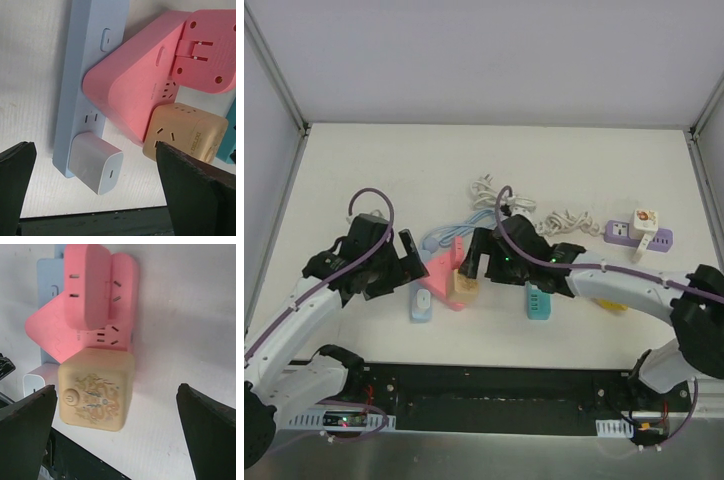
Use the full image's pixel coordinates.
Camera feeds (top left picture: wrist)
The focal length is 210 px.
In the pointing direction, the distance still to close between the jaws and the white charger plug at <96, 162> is 0.7 centimetres.
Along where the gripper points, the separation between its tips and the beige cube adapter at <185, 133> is 3.2 centimetres.
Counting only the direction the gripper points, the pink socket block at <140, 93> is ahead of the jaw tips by 5.6 centimetres.
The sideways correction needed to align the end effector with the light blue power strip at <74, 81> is 1.7 centimetres left.
